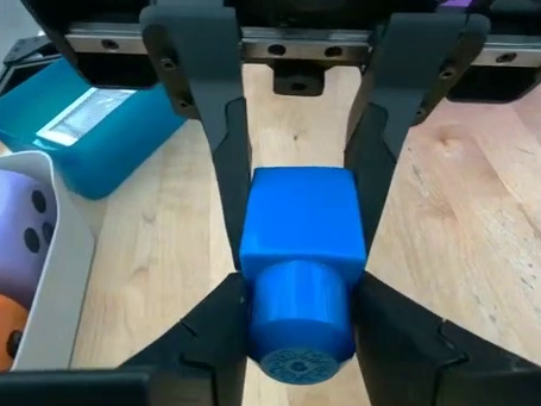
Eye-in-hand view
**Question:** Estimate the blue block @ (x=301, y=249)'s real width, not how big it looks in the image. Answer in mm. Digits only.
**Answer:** 29

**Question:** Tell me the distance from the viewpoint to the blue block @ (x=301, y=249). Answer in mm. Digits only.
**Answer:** 96

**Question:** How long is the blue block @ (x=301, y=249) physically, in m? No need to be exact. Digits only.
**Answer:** 0.06

